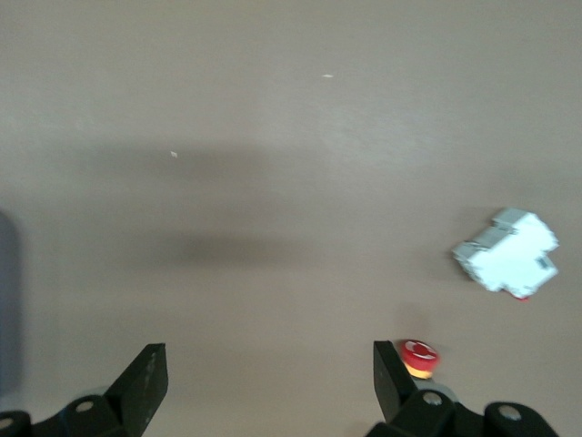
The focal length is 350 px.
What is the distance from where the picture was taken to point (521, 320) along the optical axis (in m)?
0.380

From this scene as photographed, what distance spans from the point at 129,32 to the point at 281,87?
5.81 inches

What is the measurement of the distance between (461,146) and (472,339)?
21.0 centimetres

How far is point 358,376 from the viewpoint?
39.1cm

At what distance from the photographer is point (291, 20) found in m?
0.319

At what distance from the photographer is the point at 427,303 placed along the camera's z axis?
37.5 centimetres

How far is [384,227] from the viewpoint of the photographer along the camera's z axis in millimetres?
358

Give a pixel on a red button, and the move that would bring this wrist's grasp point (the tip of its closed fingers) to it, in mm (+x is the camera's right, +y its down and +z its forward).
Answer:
(418, 358), offset (139, 82, 194)

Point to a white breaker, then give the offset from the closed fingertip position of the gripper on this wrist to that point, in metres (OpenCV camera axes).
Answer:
(506, 252), offset (0.213, -0.029, 0.166)

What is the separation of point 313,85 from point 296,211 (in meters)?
0.122

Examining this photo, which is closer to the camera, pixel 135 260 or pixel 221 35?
pixel 221 35

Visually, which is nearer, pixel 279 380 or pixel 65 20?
pixel 65 20

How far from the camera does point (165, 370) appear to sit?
0.148 m

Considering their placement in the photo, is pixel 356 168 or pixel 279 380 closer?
pixel 356 168

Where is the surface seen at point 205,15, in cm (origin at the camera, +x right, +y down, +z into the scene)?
(-8.0, -18.6, 31.8)

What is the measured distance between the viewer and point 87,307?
0.373 metres

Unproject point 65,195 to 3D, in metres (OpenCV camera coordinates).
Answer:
(-0.227, -0.025, 0.349)

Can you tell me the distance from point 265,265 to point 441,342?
0.696ft

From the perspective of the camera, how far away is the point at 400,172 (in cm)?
34.7
